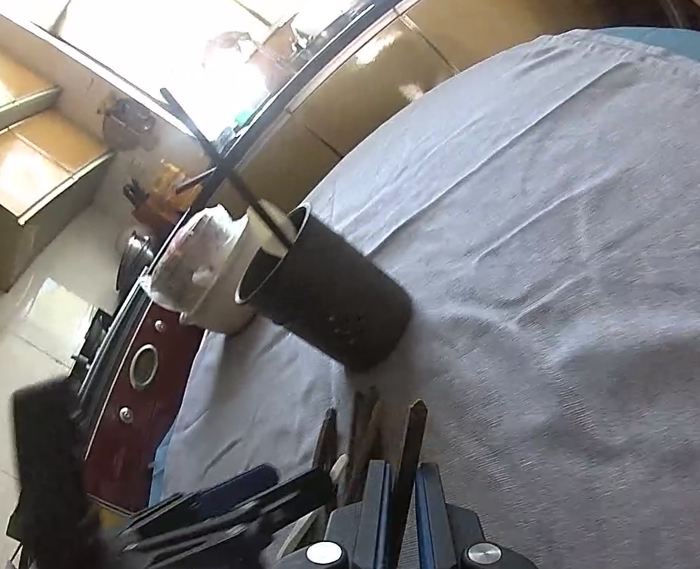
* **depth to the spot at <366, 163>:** 0.611 metres
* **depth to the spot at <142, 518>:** 0.181 metres
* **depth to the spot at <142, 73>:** 1.540 metres
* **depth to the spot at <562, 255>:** 0.213 metres
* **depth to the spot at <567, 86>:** 0.320 metres
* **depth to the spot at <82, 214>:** 1.658 metres
